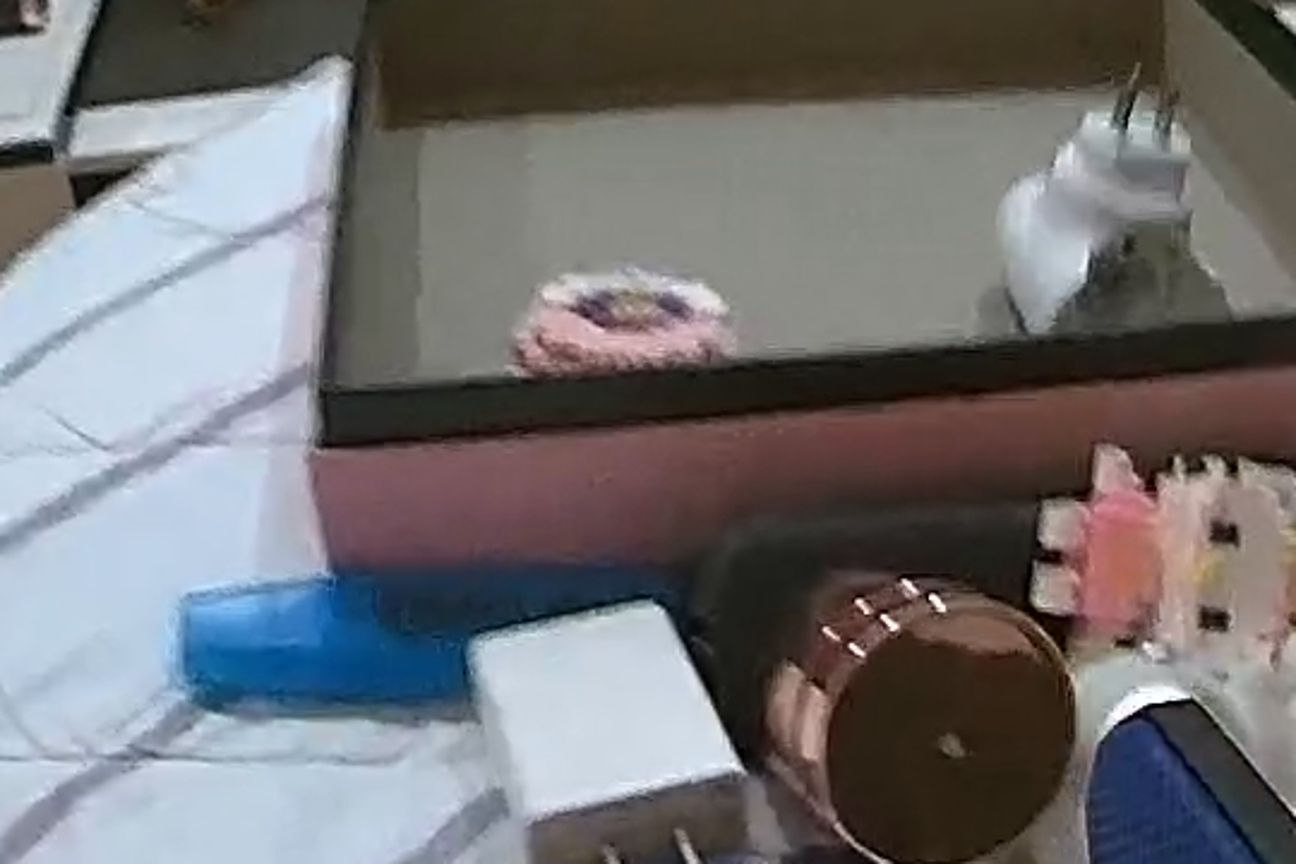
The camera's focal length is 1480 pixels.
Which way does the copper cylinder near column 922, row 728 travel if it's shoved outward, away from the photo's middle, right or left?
Right.
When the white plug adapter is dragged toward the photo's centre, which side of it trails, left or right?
Right.
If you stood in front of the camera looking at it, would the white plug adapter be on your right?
No.
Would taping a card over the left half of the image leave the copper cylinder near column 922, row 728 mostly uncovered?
Yes.
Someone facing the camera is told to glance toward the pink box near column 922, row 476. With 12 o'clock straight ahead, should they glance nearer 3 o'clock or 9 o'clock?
9 o'clock.
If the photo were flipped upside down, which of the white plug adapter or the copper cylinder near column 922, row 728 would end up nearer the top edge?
The copper cylinder.
